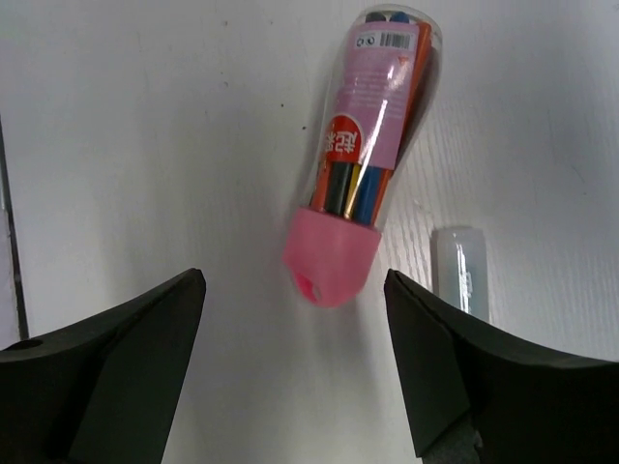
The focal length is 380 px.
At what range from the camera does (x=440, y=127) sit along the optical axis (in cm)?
19.8

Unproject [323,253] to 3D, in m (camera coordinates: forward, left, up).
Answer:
(0.162, -0.006, -0.007)

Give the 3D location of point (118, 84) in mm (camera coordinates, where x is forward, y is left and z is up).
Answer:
(210, 107, 86)

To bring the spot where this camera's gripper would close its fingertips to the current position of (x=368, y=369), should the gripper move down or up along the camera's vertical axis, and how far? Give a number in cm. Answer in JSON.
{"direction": "down", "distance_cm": 5.3}

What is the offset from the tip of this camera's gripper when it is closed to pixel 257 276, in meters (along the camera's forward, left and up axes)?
(0.055, 0.022, -0.004)

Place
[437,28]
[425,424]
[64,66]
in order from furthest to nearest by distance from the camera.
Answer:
[64,66] > [437,28] > [425,424]

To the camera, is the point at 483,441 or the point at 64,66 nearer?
the point at 483,441

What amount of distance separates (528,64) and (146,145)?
0.21m

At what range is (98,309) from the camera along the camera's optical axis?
8.24 inches

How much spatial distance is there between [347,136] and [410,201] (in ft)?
0.19

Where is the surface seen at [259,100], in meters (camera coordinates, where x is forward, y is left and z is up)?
(0.205, 0.027, 0.075)

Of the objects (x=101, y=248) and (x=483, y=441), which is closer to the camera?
(x=483, y=441)

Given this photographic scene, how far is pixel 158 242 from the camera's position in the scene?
0.21 metres

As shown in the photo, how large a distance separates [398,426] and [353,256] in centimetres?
10.2

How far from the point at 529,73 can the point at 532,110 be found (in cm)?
1.9

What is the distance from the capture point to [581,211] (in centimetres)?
19.3

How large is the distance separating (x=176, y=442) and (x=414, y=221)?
0.18 meters

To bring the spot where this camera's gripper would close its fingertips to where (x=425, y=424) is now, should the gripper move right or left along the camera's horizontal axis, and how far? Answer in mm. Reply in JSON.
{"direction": "right", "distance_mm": 37}

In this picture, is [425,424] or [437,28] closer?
[425,424]

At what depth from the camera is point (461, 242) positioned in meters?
0.20

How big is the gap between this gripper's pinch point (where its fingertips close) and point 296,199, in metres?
0.07

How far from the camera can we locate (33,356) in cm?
6.5

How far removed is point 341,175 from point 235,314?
0.316ft

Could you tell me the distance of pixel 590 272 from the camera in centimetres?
19.3

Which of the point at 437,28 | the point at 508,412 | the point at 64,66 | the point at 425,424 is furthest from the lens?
the point at 64,66

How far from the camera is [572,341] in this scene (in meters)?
0.19

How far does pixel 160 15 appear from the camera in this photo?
0.21m
